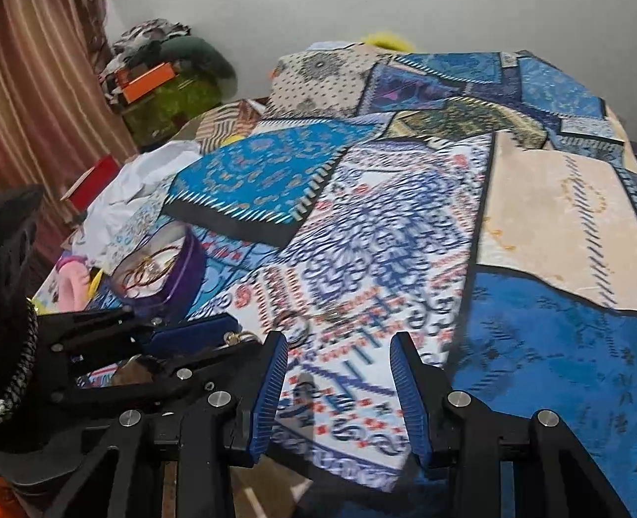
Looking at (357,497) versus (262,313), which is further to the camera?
(262,313)

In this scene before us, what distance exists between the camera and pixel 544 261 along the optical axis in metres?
0.16

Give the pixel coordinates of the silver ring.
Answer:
(295,323)

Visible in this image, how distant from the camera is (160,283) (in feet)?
0.77

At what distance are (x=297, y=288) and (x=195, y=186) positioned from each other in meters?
0.24

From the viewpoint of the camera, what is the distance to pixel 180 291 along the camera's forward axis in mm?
229

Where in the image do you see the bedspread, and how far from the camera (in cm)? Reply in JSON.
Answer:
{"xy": [567, 216], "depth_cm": 19.2}

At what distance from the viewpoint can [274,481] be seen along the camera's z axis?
9.1cm

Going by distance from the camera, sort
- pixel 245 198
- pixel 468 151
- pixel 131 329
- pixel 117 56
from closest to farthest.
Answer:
pixel 131 329, pixel 468 151, pixel 245 198, pixel 117 56

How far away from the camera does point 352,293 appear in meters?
0.17

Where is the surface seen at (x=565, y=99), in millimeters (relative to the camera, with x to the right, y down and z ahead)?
(490, -328, 402)

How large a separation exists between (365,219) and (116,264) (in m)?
0.39

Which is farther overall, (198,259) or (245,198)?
(245,198)

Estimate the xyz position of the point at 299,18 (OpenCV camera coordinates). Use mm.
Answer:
(-109, -1169, 1154)

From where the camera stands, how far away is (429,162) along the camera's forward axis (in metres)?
0.23

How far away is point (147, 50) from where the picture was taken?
1.12 metres

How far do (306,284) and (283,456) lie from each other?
0.10m

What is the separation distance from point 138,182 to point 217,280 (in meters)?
0.69

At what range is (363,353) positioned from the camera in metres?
0.14
